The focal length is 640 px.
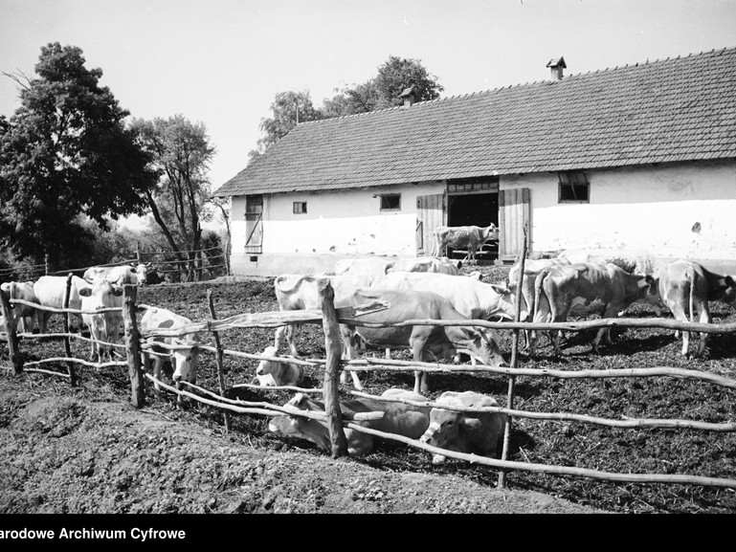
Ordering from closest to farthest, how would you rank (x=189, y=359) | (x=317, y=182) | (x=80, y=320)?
(x=189, y=359)
(x=80, y=320)
(x=317, y=182)

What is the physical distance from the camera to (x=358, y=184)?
2056 cm

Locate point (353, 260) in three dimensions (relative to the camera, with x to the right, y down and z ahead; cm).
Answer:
(-33, -35, 1470)

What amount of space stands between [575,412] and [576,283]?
381cm

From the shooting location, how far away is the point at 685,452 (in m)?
5.62

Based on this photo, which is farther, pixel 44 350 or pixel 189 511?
pixel 44 350

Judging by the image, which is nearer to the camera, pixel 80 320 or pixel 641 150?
pixel 80 320

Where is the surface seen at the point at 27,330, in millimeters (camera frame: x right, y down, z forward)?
(-7194, 1152, 13510)

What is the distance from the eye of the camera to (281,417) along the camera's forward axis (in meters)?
6.46

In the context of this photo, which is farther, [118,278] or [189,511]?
[118,278]

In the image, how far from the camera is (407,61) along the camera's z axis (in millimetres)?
39252

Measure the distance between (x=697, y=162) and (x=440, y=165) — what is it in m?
7.08

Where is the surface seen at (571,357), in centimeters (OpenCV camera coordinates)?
(295, 118, 927)

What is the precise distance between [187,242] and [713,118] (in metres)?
33.0

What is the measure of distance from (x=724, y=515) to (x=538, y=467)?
1.19m

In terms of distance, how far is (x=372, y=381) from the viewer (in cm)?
841

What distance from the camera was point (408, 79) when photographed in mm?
38689

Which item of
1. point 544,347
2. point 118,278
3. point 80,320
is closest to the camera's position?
point 544,347

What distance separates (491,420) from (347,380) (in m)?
2.76

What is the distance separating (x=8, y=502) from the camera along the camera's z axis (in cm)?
592

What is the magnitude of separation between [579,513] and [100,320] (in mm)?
8890

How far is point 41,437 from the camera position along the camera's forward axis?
6.93m

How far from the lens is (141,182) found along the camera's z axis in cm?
2731
